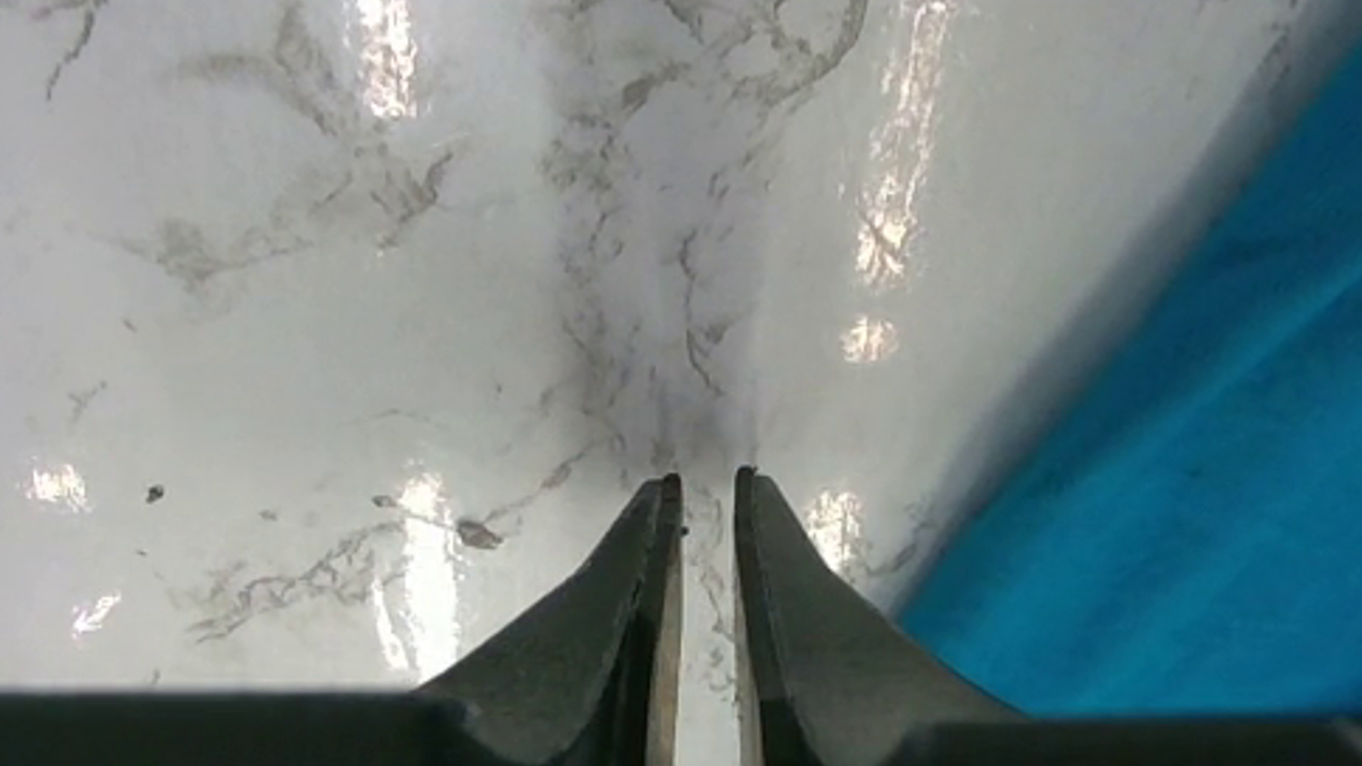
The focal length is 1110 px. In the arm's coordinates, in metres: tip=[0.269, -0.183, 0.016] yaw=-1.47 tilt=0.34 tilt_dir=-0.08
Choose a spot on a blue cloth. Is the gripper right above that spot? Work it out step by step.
Blue cloth: pixel (1321, 367)
Spot straight below the gripper: (701, 473)
Gap right in the image ≈ 0.080 m
Gap up in the image ≈ 0.019 m
Image right, in the arm's axes = (cos(yaw), sin(yaw)) = (cos(-1.47), sin(-1.47)) = (0.101, -0.995)
Image up, in the arm's axes = (-sin(yaw), cos(yaw)) = (0.995, 0.101)
Move = gap right × image right + gap up × image up = 0.080 × (0.101, -0.995) + 0.019 × (0.995, 0.101) = (0.027, -0.078) m
Goal = tip + move = (0.269, -0.183) + (0.027, -0.078) = (0.296, -0.261) m
Length of the move = √(0.027² + (-0.078)²) = 0.083 m
Lined up (within 0.02 m)? 0.083 ≥ 0.02, so no
